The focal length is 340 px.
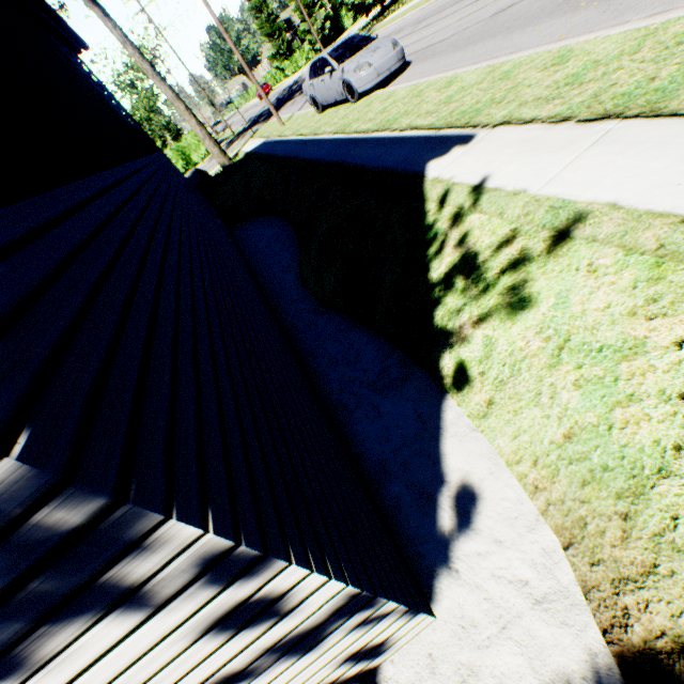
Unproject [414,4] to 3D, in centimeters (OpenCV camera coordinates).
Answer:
(448, -2094, 2123)

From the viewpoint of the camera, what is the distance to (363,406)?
4.36m

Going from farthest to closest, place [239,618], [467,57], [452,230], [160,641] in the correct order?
[467,57]
[452,230]
[239,618]
[160,641]

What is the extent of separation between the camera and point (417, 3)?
2064 cm

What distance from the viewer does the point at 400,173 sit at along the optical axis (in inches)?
222

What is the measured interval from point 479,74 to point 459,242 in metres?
4.92

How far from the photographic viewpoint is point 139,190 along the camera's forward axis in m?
4.33

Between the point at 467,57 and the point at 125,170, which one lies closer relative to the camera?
the point at 125,170

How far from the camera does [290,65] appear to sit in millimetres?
48875

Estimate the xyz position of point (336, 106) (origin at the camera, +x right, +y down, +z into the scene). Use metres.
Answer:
(-0.22, -9.00, 13.05)

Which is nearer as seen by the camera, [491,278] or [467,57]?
[491,278]

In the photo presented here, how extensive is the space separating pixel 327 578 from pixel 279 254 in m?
8.66

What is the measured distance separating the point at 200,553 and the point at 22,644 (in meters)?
0.61

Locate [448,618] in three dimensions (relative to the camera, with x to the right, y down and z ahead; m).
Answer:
(0.81, 2.09, 2.59)

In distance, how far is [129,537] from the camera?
111 centimetres

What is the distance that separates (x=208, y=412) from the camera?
1.86 meters

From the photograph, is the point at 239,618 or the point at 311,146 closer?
the point at 239,618

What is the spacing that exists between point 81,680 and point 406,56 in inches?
647

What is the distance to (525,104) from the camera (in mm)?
4793

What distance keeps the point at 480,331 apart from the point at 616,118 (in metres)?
2.62

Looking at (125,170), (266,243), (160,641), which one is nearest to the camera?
(160,641)

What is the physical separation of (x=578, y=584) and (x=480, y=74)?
8.09 meters

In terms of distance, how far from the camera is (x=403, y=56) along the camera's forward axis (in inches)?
416
